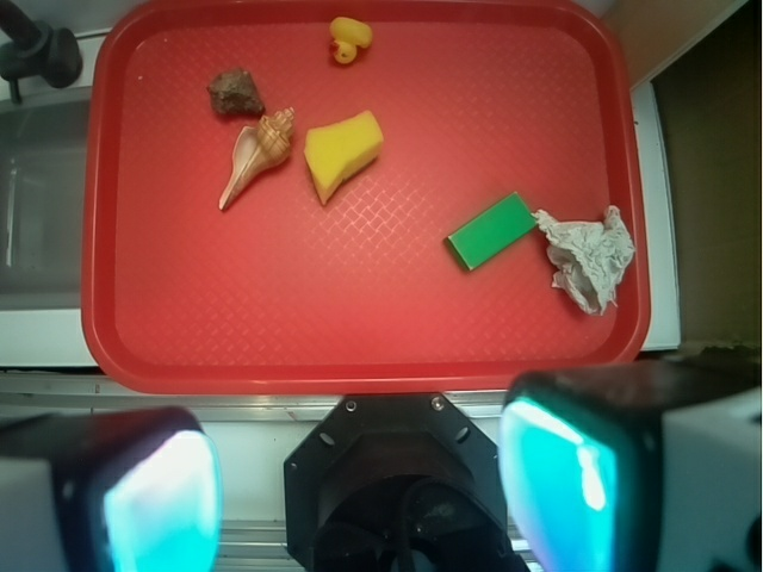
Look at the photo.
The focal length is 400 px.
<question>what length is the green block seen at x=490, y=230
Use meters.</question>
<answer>Roughly 0.067 meters.</answer>
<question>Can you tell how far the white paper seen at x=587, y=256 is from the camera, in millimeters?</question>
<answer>Roughly 278 millimeters.</answer>
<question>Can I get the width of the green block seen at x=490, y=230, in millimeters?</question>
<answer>Roughly 31 millimeters.</answer>
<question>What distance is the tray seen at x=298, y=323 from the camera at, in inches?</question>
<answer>Roughly 11.6 inches.</answer>
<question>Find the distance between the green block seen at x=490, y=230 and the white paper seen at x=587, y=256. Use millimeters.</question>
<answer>Roughly 71 millimeters.</answer>
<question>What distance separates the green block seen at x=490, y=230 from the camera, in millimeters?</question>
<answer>Roughly 292 millimeters.</answer>
